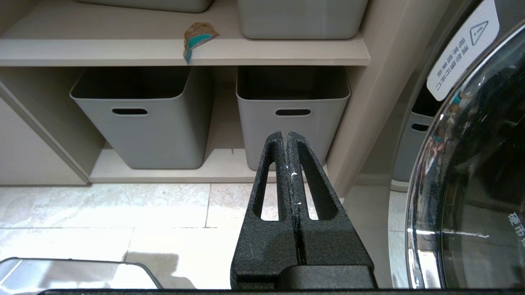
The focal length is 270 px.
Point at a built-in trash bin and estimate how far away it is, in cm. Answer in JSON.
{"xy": [294, 105], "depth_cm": 59.0}
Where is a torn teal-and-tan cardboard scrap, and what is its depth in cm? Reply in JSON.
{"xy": [201, 32], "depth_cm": 50.3}
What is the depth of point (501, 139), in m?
0.24
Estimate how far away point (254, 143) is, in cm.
70.5
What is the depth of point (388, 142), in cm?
42.8
